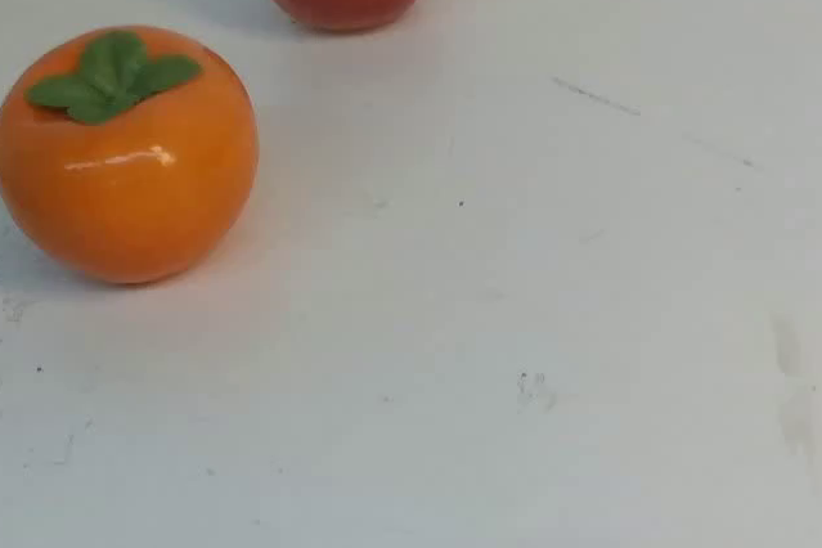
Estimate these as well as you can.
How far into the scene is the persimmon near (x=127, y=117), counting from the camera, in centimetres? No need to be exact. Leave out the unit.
35
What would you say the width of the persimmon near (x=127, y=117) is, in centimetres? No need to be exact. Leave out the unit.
8
